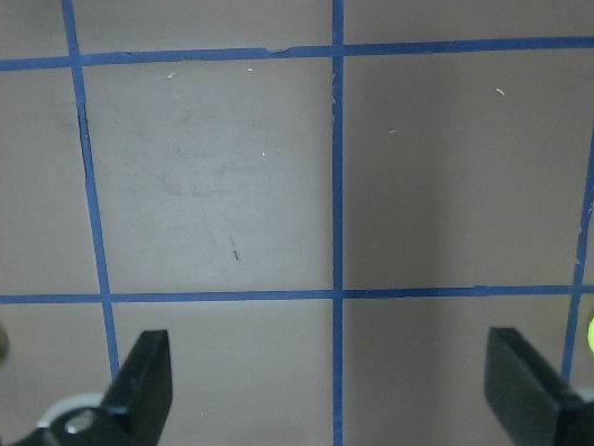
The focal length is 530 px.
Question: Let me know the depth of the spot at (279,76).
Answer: Around 468mm.

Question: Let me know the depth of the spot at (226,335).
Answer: Around 545mm.

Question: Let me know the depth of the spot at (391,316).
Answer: Around 537mm.

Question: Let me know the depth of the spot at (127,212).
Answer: Around 507mm.

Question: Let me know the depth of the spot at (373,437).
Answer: Around 580mm.

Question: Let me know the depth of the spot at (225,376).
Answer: Around 560mm.

